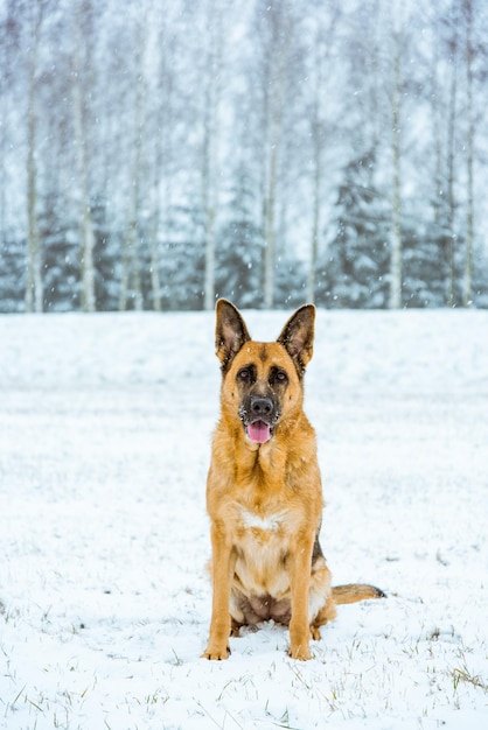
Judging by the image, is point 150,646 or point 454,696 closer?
point 454,696

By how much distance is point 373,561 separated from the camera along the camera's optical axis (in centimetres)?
623

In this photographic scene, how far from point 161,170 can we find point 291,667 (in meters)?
26.0

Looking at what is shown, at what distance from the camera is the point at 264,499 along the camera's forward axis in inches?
157

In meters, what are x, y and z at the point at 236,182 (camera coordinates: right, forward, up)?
(-0.34, 30.47, 8.14)

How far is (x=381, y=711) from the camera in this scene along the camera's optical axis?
10.4ft

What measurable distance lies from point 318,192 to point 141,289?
1272cm

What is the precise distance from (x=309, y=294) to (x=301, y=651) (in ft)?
79.6

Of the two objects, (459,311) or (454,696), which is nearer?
(454,696)

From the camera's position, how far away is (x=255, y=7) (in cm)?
2497

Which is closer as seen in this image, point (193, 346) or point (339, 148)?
point (193, 346)

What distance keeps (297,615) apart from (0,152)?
27.0 m

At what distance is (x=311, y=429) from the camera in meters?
4.46

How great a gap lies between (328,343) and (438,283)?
46.5 ft

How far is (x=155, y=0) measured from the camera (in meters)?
25.3

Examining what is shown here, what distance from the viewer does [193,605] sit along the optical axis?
5.14 metres

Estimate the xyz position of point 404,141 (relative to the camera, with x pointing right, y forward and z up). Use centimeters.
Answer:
(604, 2575, 842)

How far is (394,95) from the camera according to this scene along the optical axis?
24.7m

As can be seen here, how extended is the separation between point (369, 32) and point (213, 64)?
5841mm

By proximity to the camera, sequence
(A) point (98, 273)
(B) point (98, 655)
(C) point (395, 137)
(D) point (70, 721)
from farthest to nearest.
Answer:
(A) point (98, 273) > (C) point (395, 137) > (B) point (98, 655) > (D) point (70, 721)

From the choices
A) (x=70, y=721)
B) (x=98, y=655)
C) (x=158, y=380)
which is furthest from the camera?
(x=158, y=380)

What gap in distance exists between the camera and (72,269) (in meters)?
34.4

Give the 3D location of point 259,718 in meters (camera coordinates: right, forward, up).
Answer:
(0.07, 3.13, -1.62)
